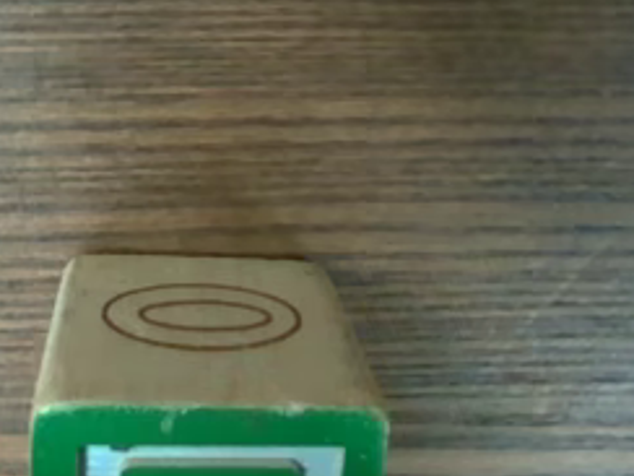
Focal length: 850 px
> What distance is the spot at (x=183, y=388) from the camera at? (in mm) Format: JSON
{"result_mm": 73}
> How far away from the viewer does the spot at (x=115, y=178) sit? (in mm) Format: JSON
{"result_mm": 94}
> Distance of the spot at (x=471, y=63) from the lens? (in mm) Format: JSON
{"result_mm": 96}
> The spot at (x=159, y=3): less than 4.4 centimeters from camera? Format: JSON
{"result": false}
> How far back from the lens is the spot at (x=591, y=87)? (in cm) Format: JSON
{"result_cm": 9.9}
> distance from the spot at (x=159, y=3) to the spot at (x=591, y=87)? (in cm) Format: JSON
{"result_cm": 4.9}
